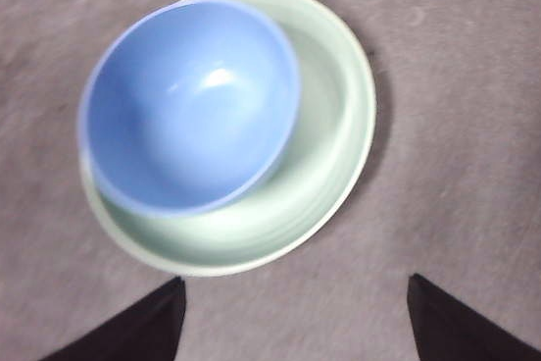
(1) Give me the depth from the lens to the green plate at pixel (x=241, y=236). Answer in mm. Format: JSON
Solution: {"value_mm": 291}
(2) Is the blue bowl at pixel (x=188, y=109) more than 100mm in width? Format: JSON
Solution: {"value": true}
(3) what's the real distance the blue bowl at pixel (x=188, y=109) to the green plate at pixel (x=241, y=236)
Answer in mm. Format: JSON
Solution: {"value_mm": 107}
